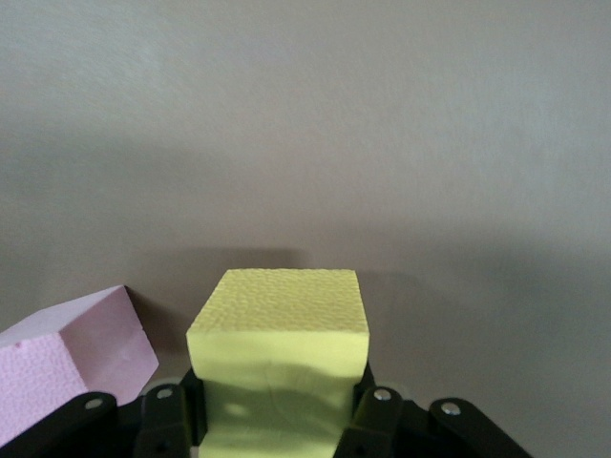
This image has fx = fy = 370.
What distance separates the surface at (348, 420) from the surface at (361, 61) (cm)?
About 17.6 centimetres.
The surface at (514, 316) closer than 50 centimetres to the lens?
Yes.
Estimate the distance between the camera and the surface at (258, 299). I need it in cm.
About 14.0 centimetres.
